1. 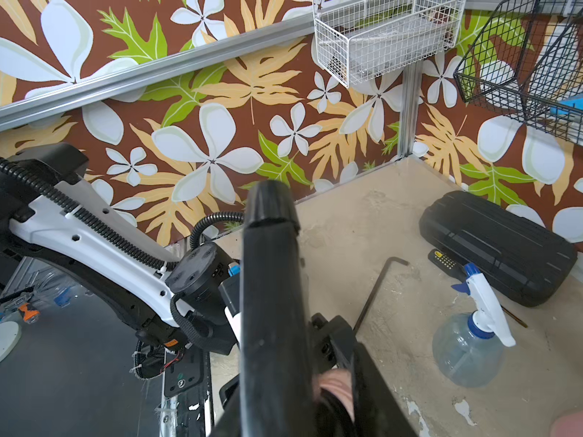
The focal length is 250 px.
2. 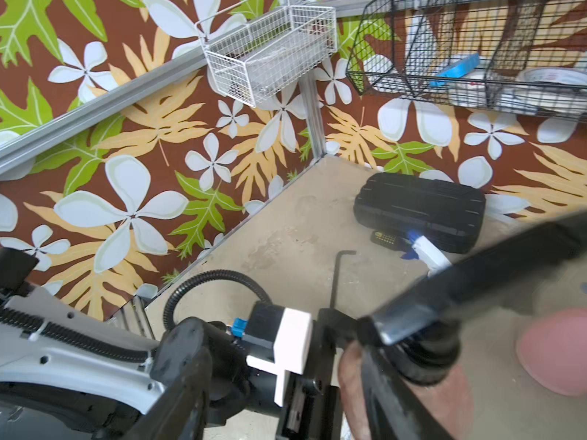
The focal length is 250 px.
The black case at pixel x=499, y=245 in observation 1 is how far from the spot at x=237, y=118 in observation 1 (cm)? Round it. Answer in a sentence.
As the crow flies, the spot at x=237, y=118 in observation 1 to the black case at pixel x=499, y=245 in observation 1 is 62 centimeters.
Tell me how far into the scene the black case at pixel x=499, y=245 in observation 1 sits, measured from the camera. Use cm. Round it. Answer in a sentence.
In camera coordinates, the black case at pixel x=499, y=245 in observation 1 has a depth of 43 centimeters.
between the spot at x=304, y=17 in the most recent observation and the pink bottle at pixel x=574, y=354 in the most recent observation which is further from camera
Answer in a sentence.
Checking the spot at x=304, y=17 in the most recent observation against the pink bottle at pixel x=574, y=354 in the most recent observation, the farther from the camera turns out to be the spot at x=304, y=17 in the most recent observation.
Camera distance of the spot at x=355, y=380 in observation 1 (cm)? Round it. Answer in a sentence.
The camera is separated from the spot at x=355, y=380 in observation 1 by 8 centimeters.
